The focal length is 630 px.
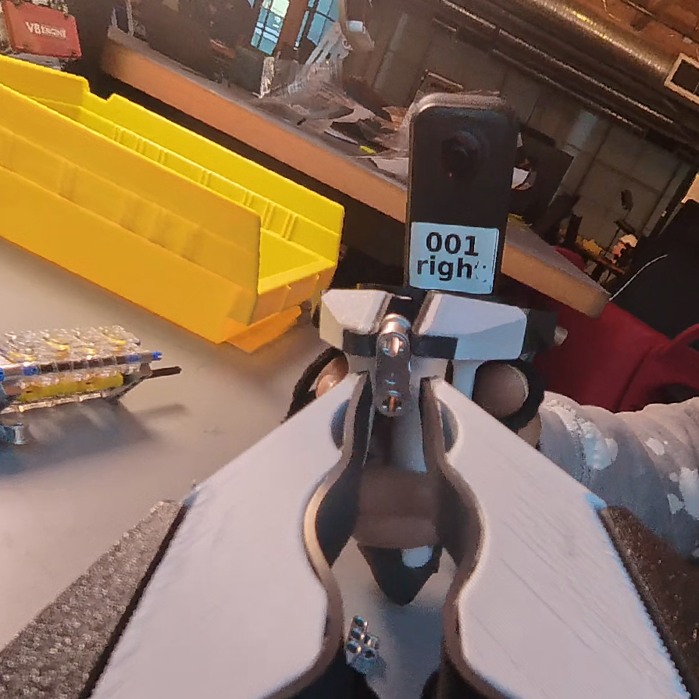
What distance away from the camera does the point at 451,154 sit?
0.279 meters

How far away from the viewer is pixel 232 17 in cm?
209.3

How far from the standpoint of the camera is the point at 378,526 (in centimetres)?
24.0

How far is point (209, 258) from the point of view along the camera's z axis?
0.461 meters

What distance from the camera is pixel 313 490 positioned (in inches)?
3.82

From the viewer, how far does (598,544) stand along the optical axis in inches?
3.25
